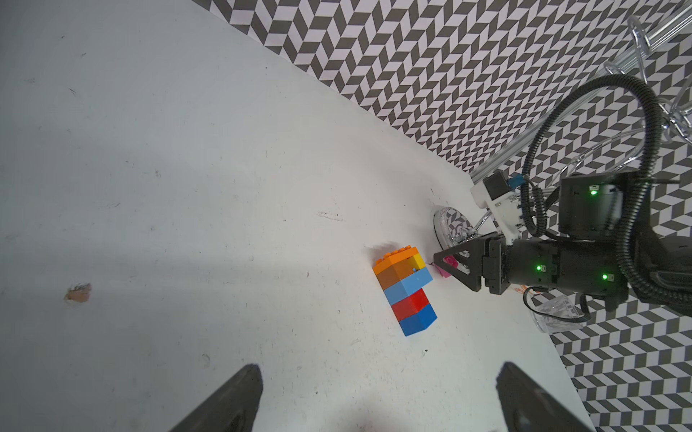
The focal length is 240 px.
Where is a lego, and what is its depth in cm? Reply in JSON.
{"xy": [409, 306], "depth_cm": 28.2}
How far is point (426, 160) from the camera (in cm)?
62.0
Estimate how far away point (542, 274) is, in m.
0.288
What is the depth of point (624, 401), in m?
0.566
